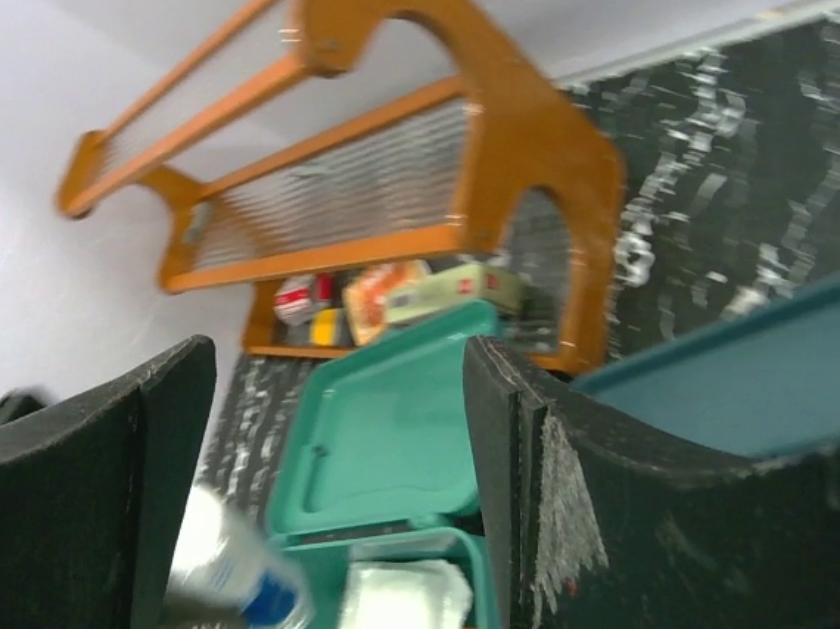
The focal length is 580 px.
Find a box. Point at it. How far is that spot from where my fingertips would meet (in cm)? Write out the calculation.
Where the fingertips would meet: pixel (337, 346), depth ≈ 14.9 cm
Box: pixel (448, 289), depth ≈ 48.4 cm
Forward = object depth − fingertip depth = 48.4 − 14.9 = 33.5 cm
Right of the fingertips ≈ 7.4 cm
Down from the fingertips ≈ -1.0 cm
Distance = √(forward² + right² + down²) = √(33.5² + 7.4² + (-1.0)²) = 34.3 cm
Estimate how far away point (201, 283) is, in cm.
63.8
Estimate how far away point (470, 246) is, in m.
0.339
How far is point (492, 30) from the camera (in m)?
0.365
